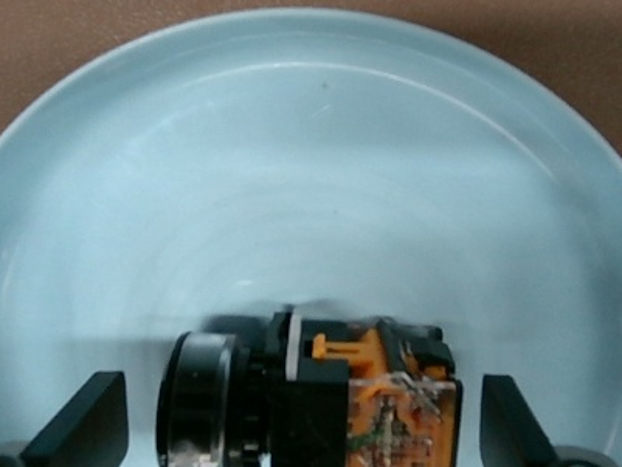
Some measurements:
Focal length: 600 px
The gripper lines up with the orange switch at <366, 430> by moving to the right.
Toward the orange switch at <366, 430>, the light blue plate at <306, 145> must move in the image in this vertical direction: down.
